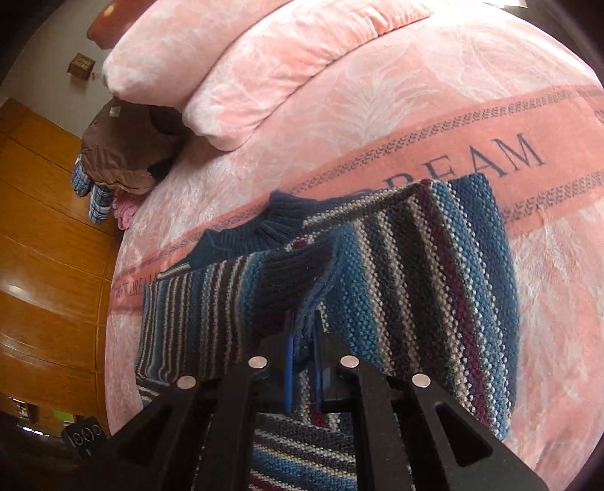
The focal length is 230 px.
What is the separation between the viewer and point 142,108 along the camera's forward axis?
463mm

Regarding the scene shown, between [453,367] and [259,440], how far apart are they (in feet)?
0.60

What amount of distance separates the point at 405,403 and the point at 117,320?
31.02 inches

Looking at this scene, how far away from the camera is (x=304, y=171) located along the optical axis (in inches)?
10.07

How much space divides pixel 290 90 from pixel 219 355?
39.3cm

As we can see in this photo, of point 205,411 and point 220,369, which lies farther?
point 220,369

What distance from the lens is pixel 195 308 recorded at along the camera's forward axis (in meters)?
0.25

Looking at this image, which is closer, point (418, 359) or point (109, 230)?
point (418, 359)

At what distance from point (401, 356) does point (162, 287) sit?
0.35 metres

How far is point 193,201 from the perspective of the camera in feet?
1.31

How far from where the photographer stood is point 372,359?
13.5 centimetres

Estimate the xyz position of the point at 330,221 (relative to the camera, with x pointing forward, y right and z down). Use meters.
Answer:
(0.195, 0.024, -0.032)

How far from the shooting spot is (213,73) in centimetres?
26.7

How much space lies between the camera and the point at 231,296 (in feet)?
0.71

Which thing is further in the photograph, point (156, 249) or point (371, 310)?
point (156, 249)

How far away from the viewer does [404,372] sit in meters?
0.12

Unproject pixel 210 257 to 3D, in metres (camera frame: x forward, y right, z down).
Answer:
(0.285, -0.119, -0.002)

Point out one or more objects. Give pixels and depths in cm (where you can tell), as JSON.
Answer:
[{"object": "sweater", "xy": [415, 264], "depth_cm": 13.5}, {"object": "dark collar", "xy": [264, 227], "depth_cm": 23.7}, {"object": "wooden wardrobe", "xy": [45, 234]}]
